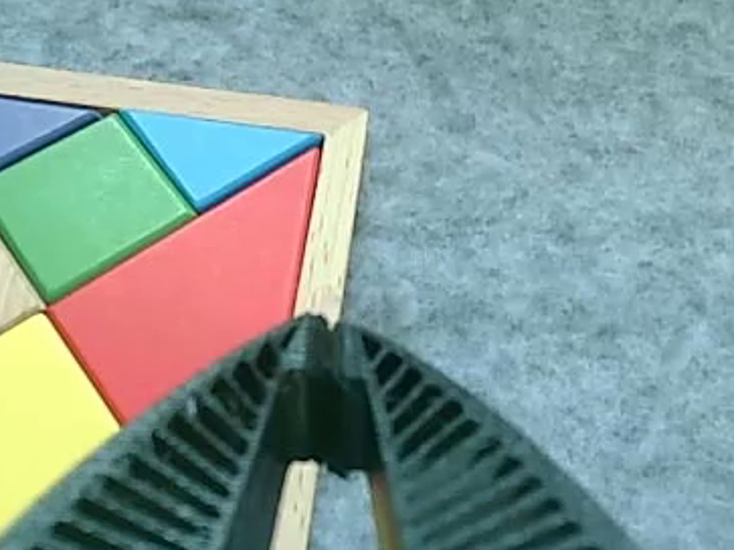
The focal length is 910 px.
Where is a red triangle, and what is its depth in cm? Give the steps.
Position in the image: (207, 290)
Edges: (85, 366), (307, 225)
Span in the image = √((307 - 85)² + (366 - 225)²) = 263 px
True span ≈ 5.3 cm
Distance = focal length · true span / span in the image = 910 · 5.3 / 263 = 18.3 cm
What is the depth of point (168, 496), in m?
0.087
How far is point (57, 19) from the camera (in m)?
0.237
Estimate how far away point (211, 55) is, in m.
0.234
